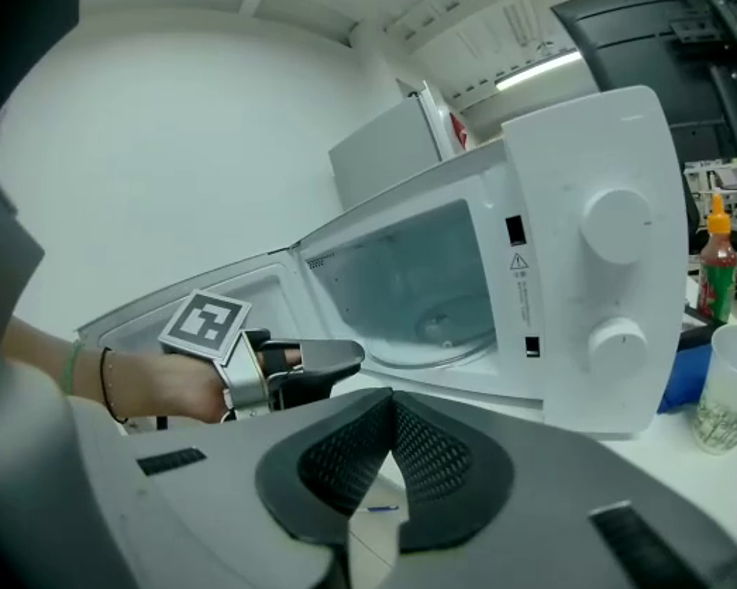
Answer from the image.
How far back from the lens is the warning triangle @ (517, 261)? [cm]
14.1 cm
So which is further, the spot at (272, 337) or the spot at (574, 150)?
the spot at (272, 337)
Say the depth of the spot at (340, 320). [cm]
40.7 cm
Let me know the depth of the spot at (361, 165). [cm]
86.1 cm
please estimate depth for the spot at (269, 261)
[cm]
33.0 cm
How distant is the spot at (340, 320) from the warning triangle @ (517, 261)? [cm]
32.5 cm
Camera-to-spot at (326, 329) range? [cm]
38.5 cm
